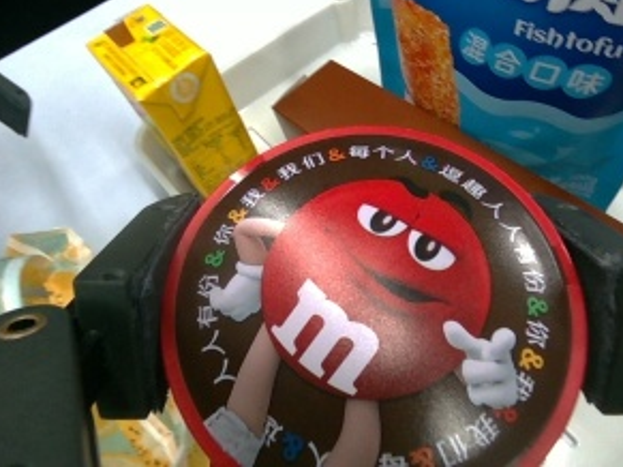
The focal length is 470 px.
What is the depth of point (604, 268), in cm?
7.1
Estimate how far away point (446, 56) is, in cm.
21.0
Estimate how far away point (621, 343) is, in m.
0.07
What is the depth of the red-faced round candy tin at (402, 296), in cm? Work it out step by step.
True size: about 6.7 cm
Edge pixels: (165, 296), (581, 296)
Apparent size = 581 - 165 = 416 px
Distance = focal length * true size / apparent size = 470 * 6.7 / 416 = 7.6 cm
